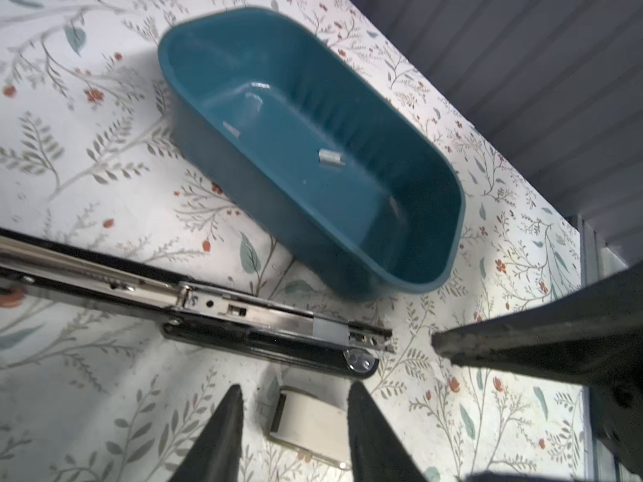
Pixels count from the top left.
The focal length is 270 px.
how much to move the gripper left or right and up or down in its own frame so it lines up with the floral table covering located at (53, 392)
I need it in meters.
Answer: 0.117 left and 0.033 down
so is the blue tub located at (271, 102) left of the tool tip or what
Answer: yes
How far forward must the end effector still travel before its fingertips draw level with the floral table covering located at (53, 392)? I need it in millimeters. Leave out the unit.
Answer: 28
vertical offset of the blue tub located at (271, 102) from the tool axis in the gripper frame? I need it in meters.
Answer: 0.083 up
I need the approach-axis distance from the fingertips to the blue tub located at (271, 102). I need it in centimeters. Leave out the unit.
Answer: 25.4
